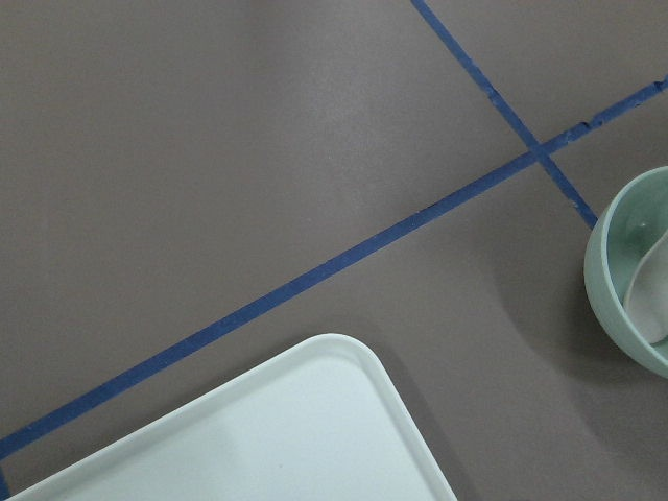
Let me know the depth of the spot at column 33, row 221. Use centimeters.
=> 30.9 centimeters
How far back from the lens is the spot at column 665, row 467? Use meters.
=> 0.292 meters
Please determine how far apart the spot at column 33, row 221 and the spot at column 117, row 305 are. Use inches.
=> 3.1 inches
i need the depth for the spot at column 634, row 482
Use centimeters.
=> 28.8 centimeters
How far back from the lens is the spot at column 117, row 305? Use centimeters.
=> 29.7 centimeters
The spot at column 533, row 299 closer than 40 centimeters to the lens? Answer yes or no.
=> yes
